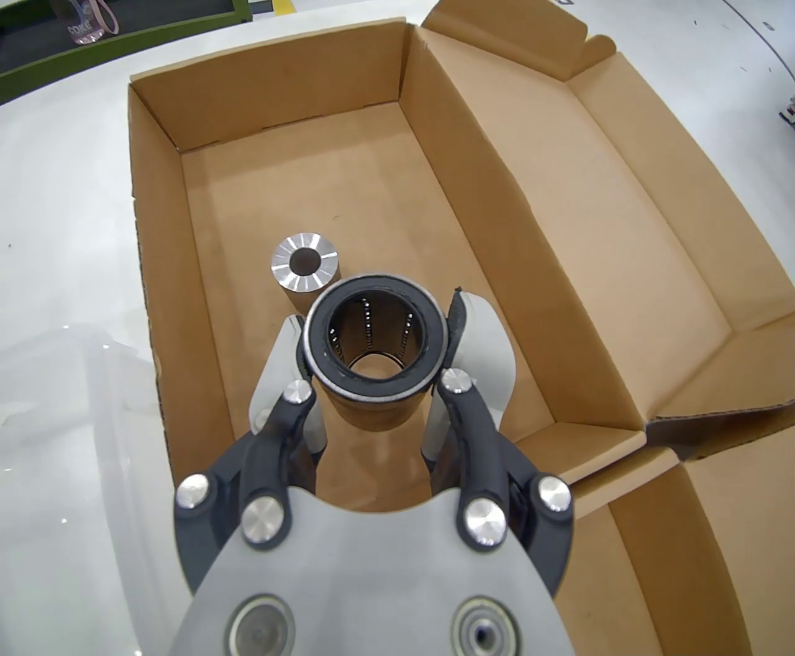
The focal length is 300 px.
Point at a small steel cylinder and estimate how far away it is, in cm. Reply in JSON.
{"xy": [305, 263], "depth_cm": 16.9}
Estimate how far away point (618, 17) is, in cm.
143.5
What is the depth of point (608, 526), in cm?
17.6
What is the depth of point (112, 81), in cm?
27.7
